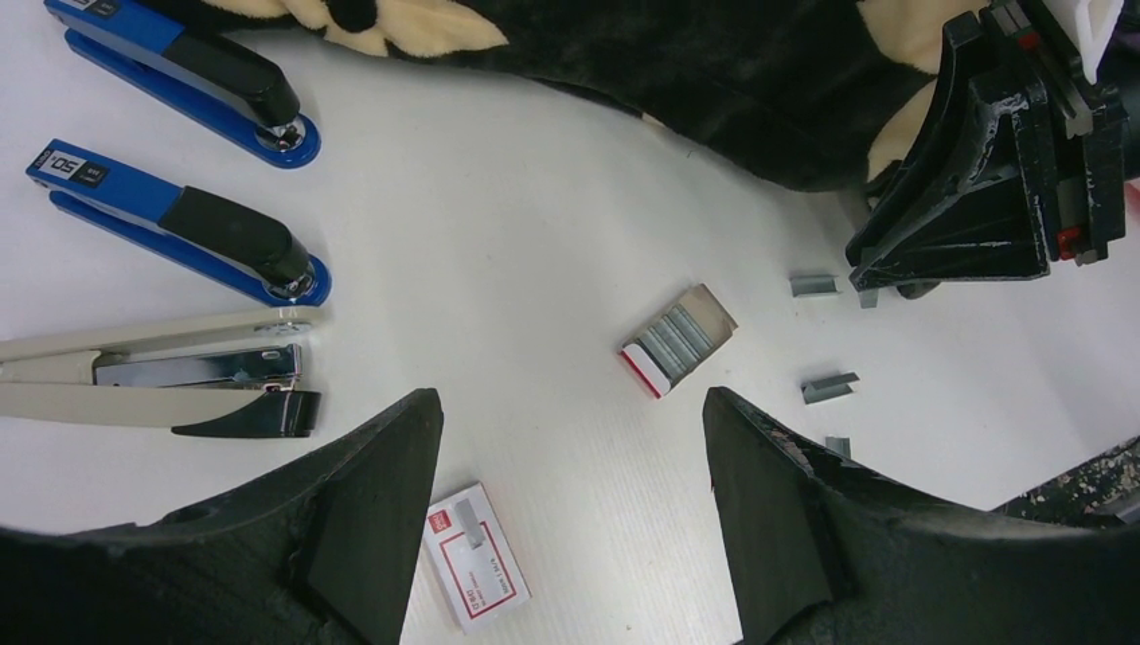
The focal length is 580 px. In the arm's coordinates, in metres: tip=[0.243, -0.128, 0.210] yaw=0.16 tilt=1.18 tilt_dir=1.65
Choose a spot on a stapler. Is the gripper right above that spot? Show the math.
Stapler: pixel (183, 222)
Where the gripper would land: (508, 452)
Offset right in the picture ≈ -0.165 m
Offset up in the picture ≈ 0.105 m
Picture right, in the arm's axes = (cos(yaw), sin(yaw)) = (cos(0.16), sin(0.16)) = (0.987, 0.159)
Picture up, in the arm's axes = (-sin(yaw), cos(yaw)) = (-0.159, 0.987)
Move = offset right × picture right + offset up × picture up = -0.165 × (0.987, 0.159) + 0.105 × (-0.159, 0.987) = (-0.180, 0.077) m
Goal = tip + move = (0.243, -0.128) + (-0.180, 0.077) = (0.063, -0.051) m
Distance to move = √((-0.180)² + 0.077²) = 0.196 m
Lined up (within 0.02 m)? 0.196 ≥ 0.02, so no
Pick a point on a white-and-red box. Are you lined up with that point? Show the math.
White-and-red box: pixel (464, 540)
Where the gripper would land: (508, 452)
Offset right in the picture ≈ -0.023 m
Offset up in the picture ≈ -0.047 m
Picture right, in the arm's axes = (cos(yaw), sin(yaw)) = (cos(0.16), sin(0.16)) = (0.987, 0.159)
Picture up, in the arm's axes = (-sin(yaw), cos(yaw)) = (-0.159, 0.987)
Move = offset right × picture right + offset up × picture up = -0.023 × (0.987, 0.159) + (-0.047) × (-0.159, 0.987) = (-0.015, -0.050) m
Goal = tip + move = (0.243, -0.128) + (-0.015, -0.050) = (0.228, -0.178) m
Distance to move = √((-0.015)² + (-0.050)²) = 0.052 m
Lined up (within 0.02 m)? 0.052 ≥ 0.02, so no
